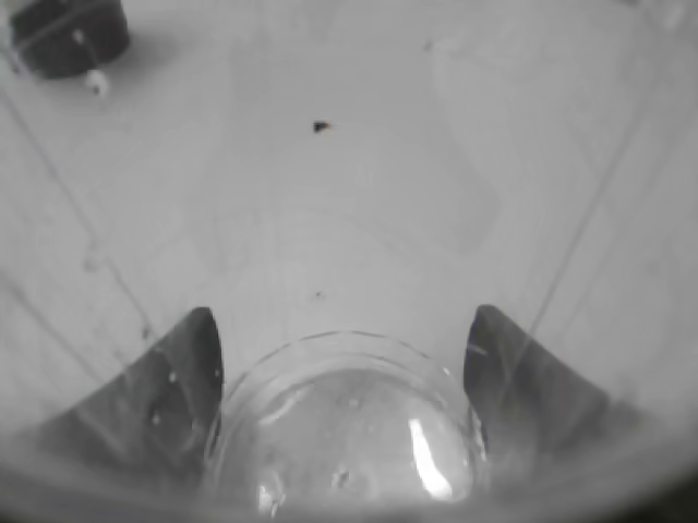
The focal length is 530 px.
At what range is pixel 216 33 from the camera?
0.868 ft

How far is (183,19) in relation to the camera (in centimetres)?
27.9

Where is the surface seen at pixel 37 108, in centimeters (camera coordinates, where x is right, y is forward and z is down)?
(-13.0, 22.3, -5.5)

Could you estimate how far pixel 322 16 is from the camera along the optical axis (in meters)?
0.27

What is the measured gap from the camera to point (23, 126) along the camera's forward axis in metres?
0.21

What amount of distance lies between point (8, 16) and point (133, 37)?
0.187 feet

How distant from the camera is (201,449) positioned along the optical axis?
0.350 ft

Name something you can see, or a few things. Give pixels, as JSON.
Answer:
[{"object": "cup", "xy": [344, 437]}]

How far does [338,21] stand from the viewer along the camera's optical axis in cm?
26.4

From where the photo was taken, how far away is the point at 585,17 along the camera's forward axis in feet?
0.81

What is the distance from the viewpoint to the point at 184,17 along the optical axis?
0.28 metres

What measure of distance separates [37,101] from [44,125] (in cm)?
2.3

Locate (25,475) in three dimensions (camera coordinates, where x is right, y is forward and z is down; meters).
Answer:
(-0.038, 0.064, 0.028)
